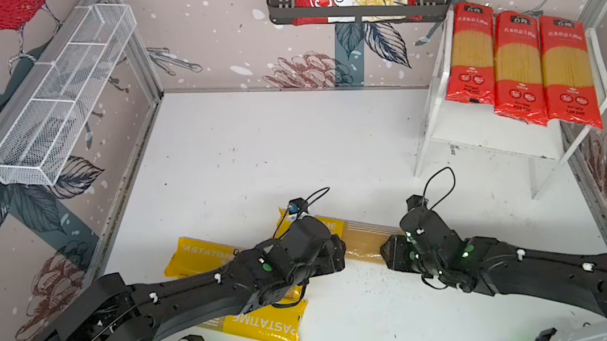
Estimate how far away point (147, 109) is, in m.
1.26
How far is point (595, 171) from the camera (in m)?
1.08
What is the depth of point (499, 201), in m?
0.99
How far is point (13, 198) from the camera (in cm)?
74.0
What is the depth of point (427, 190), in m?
0.66
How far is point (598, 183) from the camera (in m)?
1.07
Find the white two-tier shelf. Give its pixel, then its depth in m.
(548, 146), 0.901 m
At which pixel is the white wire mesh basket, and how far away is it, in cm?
(29, 151), 70.7 cm
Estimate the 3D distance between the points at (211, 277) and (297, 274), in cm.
17.3
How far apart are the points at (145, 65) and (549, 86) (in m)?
1.04
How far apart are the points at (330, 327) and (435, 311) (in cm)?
21.5
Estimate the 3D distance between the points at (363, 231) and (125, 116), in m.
0.73
